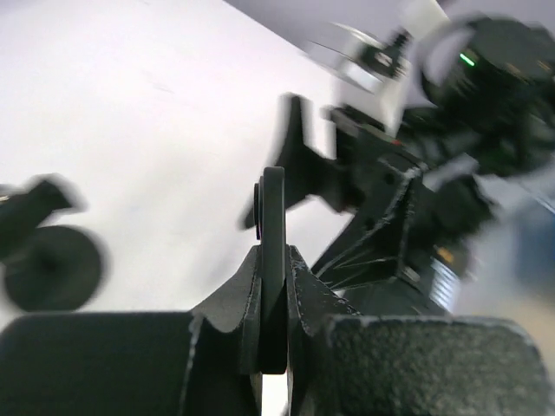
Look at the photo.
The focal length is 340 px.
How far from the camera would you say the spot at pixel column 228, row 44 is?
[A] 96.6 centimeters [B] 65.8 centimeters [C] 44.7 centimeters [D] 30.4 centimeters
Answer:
[B] 65.8 centimeters
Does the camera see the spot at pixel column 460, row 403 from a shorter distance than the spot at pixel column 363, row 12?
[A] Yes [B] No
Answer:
[A] Yes
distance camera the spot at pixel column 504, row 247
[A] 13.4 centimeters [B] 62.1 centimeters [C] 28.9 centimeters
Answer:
[B] 62.1 centimeters
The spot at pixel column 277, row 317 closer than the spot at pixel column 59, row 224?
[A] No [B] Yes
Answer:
[B] Yes
